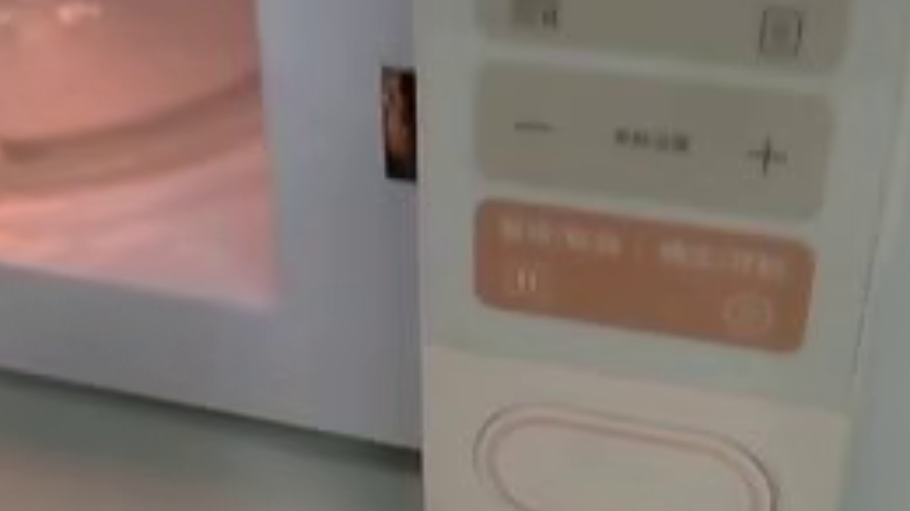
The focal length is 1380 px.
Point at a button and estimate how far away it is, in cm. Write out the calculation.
Pixel: (589, 470)
Edge pixels: (477, 449), (775, 508)
Span in the image = √((775 − 477)² + (508 − 449)²) = 304 px
Real span ≈ 5.8 cm
Depth = focal length × real span / span in the image = 1380 × 5.8 / 304 = 26.3 cm
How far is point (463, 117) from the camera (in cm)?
23.6
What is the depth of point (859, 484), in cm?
32.6
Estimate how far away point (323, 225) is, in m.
0.270
